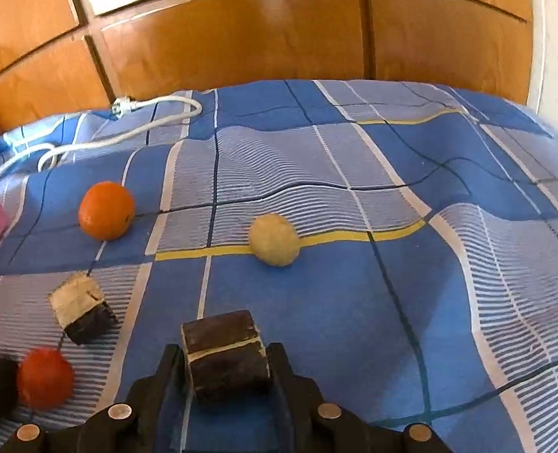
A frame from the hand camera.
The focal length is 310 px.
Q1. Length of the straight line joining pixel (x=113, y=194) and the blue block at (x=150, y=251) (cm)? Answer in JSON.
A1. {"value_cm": null}

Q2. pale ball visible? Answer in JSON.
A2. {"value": true}

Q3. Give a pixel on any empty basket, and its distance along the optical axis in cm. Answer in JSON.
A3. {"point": null, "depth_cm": null}

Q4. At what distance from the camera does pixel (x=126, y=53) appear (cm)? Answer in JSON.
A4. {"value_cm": 35.3}

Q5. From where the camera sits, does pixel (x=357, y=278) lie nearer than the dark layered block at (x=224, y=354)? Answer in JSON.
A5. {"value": false}

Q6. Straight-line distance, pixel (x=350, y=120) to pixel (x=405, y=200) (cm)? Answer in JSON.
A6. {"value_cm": 13.0}

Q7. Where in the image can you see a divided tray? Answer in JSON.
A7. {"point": null}

